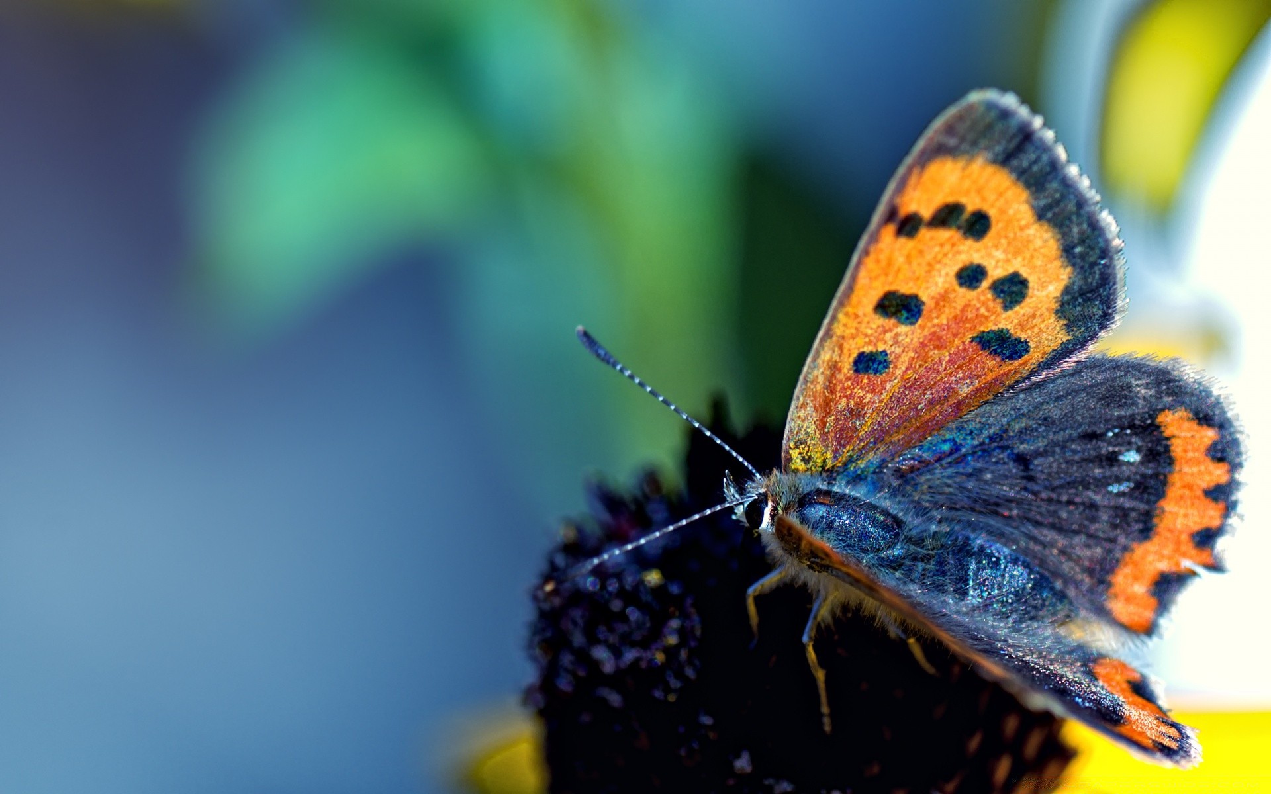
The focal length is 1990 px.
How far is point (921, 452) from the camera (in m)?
0.07
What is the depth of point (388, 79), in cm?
9.1
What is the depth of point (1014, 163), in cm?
6.9
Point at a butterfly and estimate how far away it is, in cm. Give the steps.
Location: (995, 436)
Endpoints: (924, 136), (1066, 715)
Span in pixels = √((1066 − 924)² + (715 − 136)²) = 596 px
Actual span ≈ 2.1 cm
Distance = focal length × actual span ÷ span in pixels = 1990 × 2.1 ÷ 596 = 7.0 cm
